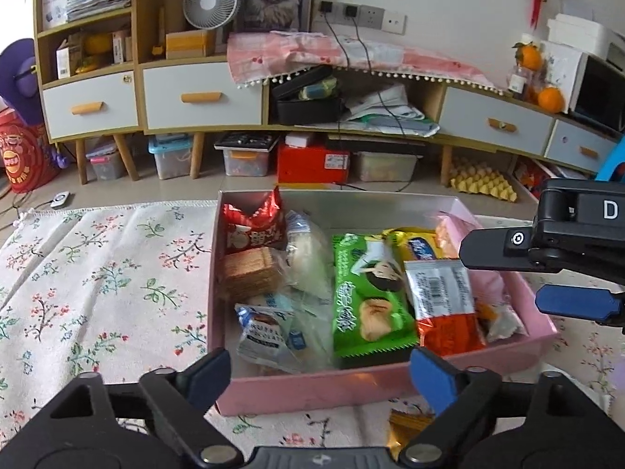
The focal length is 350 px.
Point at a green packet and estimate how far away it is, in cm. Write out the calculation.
Position in the image: (373, 319)
Endpoints: (334, 297), (404, 286)
Apparent size = √((404 − 334)² + (297 − 286)²) = 71 px
True size ≈ 5.0 cm
Depth = focal length × true size / apparent size = 350 × 5.0 / 71 = 24.6 cm
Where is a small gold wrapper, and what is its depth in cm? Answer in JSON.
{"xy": [405, 427], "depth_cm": 19.8}
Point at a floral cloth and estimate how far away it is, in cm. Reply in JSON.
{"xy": [257, 56], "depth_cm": 82.7}
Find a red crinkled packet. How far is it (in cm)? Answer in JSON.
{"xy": [265, 229], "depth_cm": 28.8}
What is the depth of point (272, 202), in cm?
30.4
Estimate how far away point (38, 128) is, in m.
0.89
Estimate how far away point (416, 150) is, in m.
1.07
